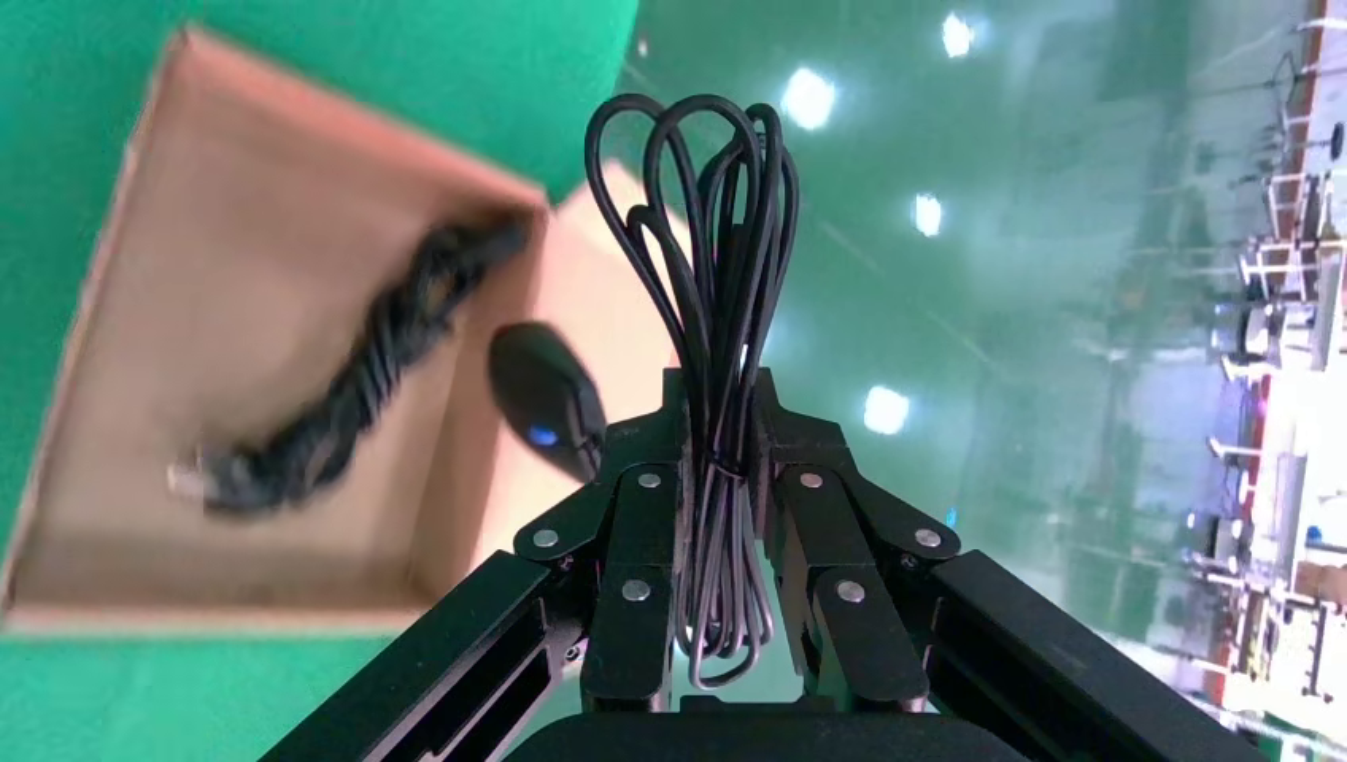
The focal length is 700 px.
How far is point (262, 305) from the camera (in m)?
0.328
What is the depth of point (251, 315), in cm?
32.6
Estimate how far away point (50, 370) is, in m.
0.286
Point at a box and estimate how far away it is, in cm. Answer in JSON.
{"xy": [283, 191], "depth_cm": 33.0}
